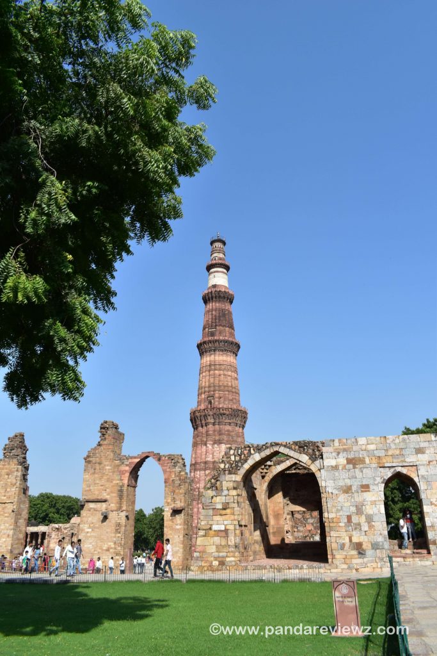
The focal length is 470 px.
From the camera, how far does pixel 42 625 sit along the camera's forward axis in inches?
231

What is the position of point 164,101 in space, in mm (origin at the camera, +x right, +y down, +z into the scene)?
(-701, -2950, 6156)

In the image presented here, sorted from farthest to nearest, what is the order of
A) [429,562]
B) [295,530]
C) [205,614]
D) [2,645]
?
[295,530]
[429,562]
[205,614]
[2,645]

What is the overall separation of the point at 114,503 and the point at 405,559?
45.5 feet

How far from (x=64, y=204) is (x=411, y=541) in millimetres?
14856

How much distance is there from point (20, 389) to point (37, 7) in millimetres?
4545

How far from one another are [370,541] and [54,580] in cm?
872

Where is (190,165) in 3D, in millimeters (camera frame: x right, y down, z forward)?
(-397, -2340, 6809)

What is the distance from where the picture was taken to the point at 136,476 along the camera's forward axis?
24.0 meters

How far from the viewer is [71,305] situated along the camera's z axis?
18.2 feet

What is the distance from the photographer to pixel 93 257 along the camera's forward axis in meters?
6.48

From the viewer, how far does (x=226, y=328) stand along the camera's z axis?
103 feet

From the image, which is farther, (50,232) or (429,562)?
(429,562)

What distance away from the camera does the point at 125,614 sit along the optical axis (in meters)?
6.77

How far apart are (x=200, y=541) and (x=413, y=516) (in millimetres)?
17946

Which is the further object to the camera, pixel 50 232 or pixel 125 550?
pixel 125 550

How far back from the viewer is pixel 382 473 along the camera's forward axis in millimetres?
14172

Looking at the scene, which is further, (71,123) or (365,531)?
(365,531)

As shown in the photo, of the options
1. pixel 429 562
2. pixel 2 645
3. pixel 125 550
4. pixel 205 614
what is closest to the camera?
pixel 2 645

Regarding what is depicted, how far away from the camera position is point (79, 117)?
5828 mm

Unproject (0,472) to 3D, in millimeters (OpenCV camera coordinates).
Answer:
(-9614, 6358, 20797)

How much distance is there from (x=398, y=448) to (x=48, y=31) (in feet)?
44.4

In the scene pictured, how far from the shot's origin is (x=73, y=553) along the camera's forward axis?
13422 millimetres
